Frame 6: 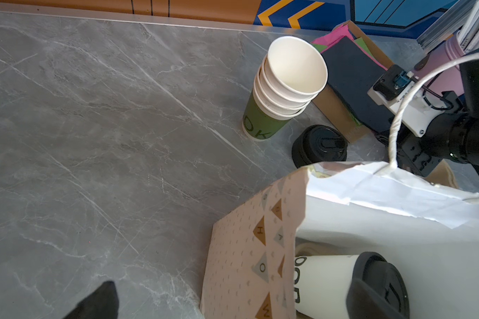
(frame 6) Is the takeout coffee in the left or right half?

right

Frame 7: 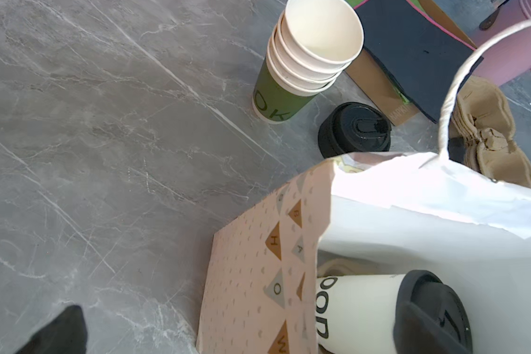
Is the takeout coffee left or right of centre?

right

